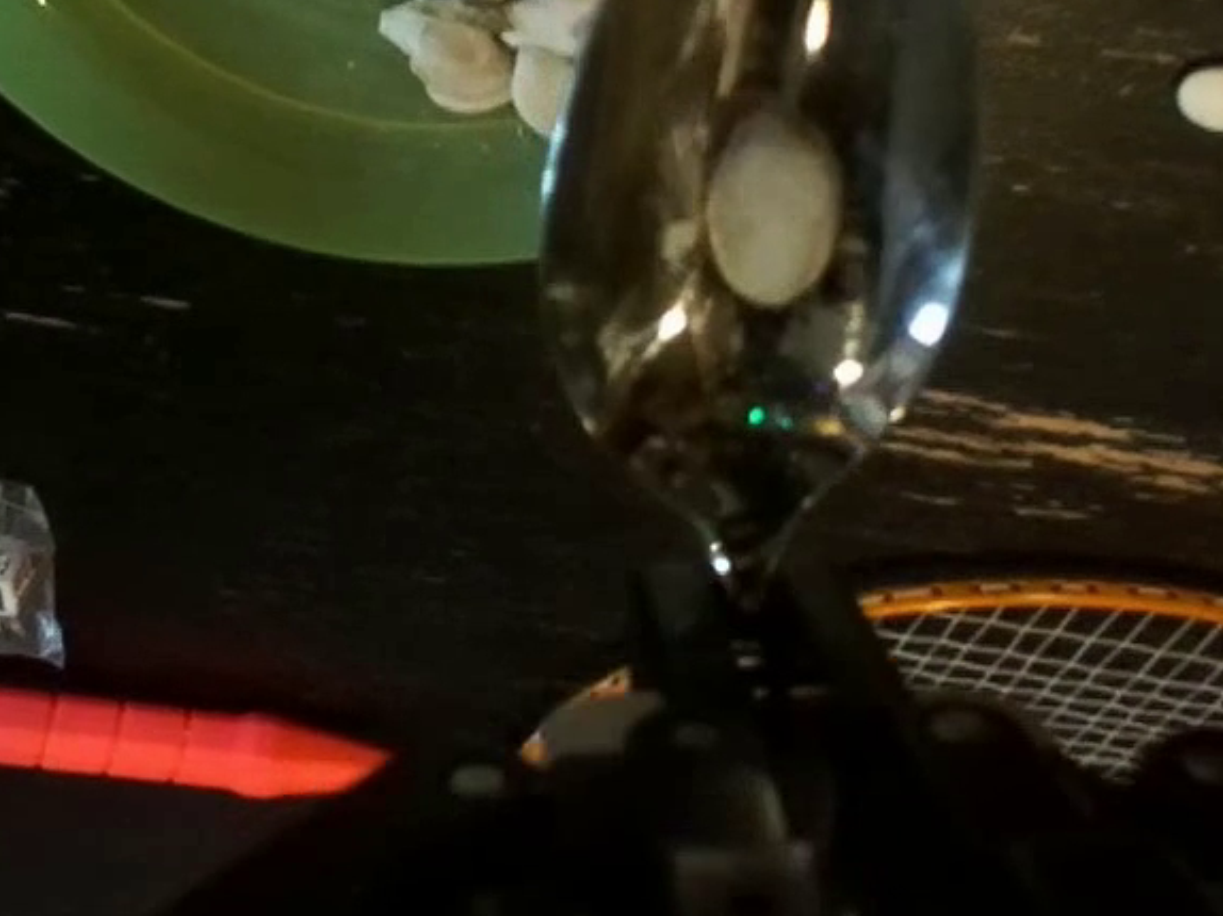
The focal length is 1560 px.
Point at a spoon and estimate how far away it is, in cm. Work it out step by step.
Position in the image: (763, 369)
Edges: (555, 138), (973, 221)
Size in pixels = sqrt((973 - 555)**2 + (221 - 138)**2) = 426 px
True size ~ 4.0 cm
Distance = focal length * true size / size in pixels = 1560 * 4.0 / 426 = 14.6 cm
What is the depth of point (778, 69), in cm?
14.2
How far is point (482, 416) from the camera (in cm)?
36.9
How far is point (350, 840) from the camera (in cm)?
11.2
